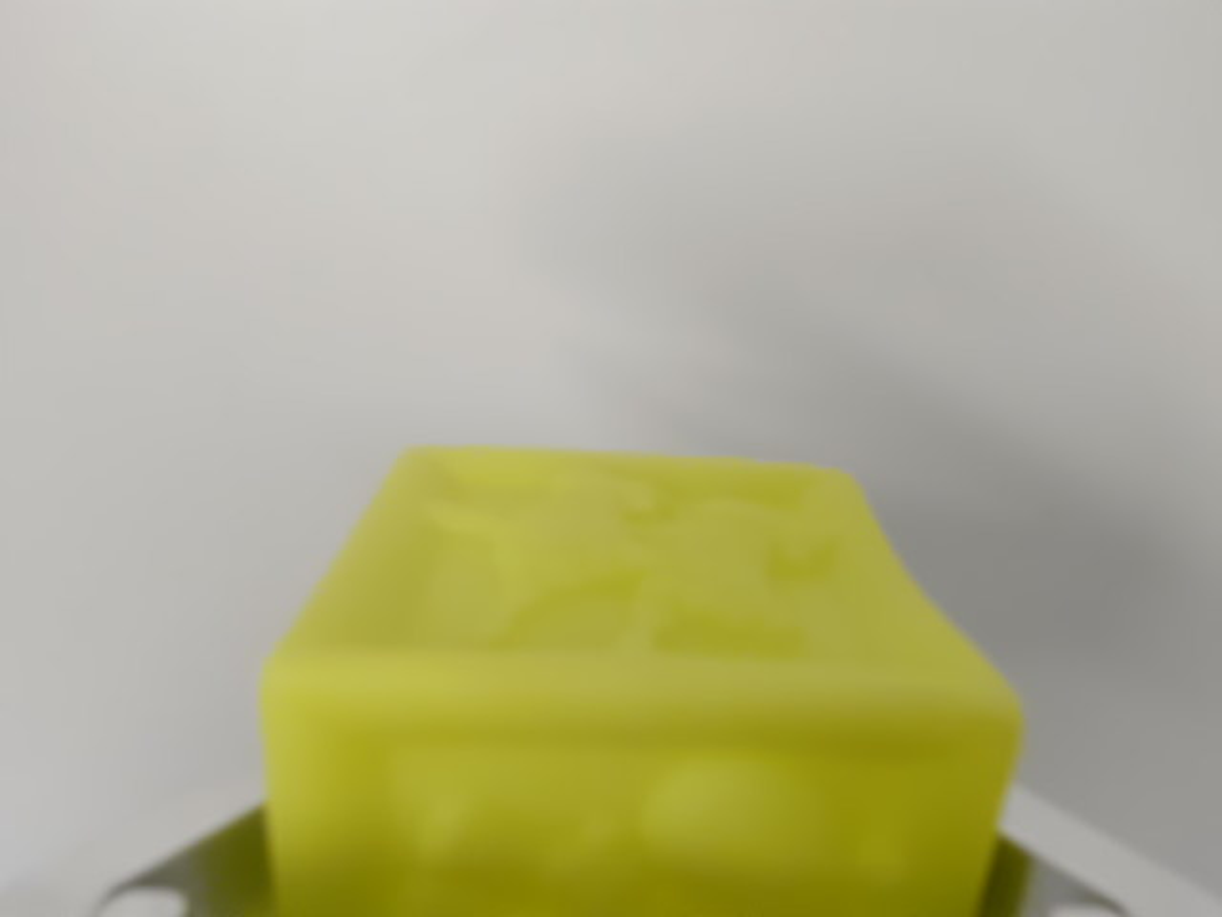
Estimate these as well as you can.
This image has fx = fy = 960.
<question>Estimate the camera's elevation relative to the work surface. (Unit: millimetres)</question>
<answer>The lens's height over the work surface is 228mm.</answer>
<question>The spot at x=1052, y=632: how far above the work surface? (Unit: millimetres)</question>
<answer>The spot at x=1052, y=632 is 0mm above the work surface.</answer>
